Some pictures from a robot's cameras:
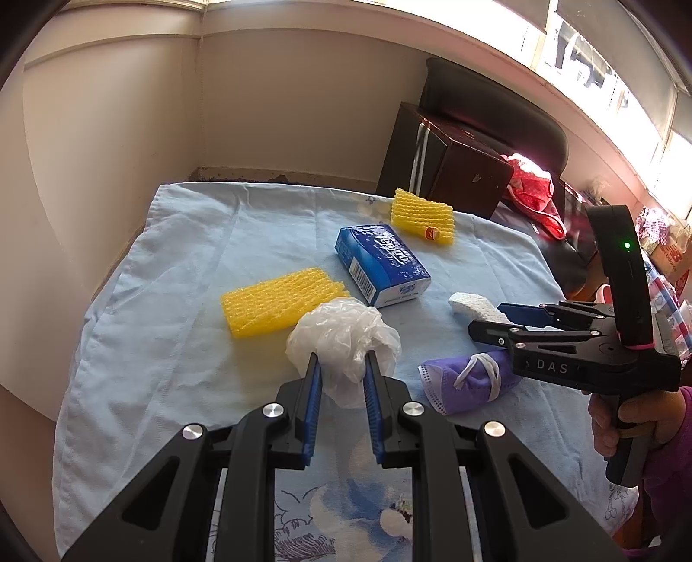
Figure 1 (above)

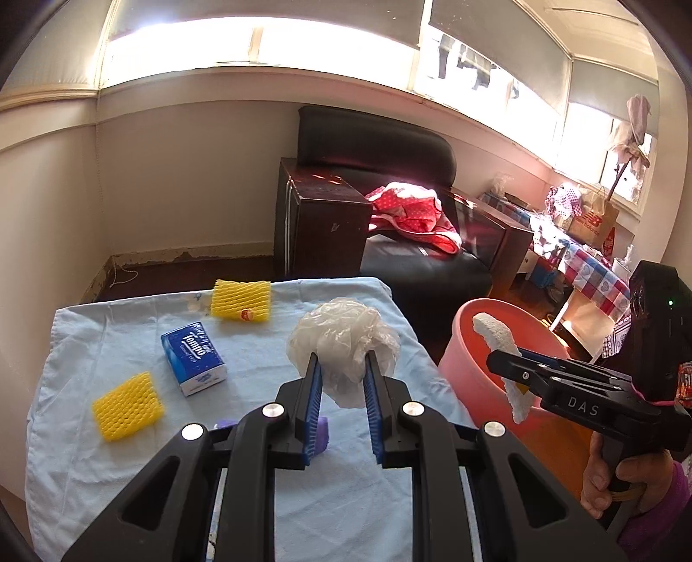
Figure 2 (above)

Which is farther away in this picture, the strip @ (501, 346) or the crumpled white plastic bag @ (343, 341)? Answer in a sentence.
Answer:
The strip lies farther out.
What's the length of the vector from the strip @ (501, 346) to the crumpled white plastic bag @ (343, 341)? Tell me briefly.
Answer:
Around 14.5 centimetres.
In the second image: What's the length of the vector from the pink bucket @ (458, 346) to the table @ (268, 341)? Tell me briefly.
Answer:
Roughly 23.0 centimetres in a straight line.
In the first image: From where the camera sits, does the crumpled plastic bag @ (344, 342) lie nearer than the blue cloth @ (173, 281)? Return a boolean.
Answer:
true
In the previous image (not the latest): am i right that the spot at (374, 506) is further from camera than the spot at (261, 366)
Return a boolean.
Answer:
false
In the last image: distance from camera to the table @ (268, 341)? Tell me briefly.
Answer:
Approximately 30.9 centimetres.
